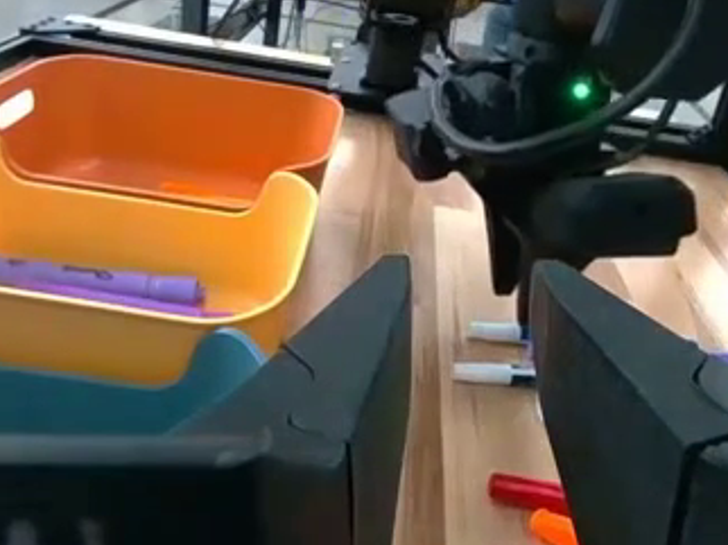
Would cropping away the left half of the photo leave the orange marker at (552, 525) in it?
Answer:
Yes.
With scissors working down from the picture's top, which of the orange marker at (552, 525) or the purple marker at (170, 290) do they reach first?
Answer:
The purple marker.
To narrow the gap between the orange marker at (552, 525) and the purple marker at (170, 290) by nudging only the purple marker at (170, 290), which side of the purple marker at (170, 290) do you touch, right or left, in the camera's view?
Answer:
Left.
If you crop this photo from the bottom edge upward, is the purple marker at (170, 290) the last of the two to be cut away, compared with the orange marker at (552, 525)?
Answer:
Yes.
